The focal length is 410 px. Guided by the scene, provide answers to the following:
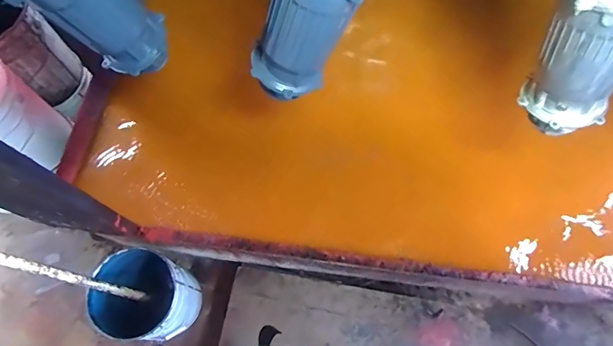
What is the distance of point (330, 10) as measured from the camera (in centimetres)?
62.7

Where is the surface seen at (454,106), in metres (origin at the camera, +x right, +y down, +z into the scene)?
(0.480, -0.215, 1.321)

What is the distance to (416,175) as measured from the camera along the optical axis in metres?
1.27

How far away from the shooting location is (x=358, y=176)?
1282 millimetres

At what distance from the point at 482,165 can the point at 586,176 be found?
0.56 metres

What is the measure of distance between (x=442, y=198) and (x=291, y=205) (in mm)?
462

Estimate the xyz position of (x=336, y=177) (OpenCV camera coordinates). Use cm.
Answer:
(9.6, 1.5, 128.3)

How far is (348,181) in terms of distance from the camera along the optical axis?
1.28m

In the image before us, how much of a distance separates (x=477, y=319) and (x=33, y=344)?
173.6cm

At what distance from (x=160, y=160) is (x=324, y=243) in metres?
0.57

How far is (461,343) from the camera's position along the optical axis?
4.674 ft

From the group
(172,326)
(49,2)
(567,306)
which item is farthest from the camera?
(567,306)

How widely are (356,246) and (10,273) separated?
54.05 inches

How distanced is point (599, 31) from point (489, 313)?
132.5 centimetres

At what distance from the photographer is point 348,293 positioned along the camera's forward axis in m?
1.50

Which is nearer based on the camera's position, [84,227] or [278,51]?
[278,51]

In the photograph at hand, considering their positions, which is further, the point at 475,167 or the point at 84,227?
the point at 475,167

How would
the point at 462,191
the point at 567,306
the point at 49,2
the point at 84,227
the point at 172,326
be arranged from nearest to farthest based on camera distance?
the point at 49,2, the point at 84,227, the point at 462,191, the point at 172,326, the point at 567,306

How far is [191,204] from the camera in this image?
49.48 inches

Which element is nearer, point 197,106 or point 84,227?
point 84,227

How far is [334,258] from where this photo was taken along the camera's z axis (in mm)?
1127

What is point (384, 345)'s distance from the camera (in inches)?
57.61

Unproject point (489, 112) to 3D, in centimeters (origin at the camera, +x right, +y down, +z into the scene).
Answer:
(58.8, -19.5, 131.2)
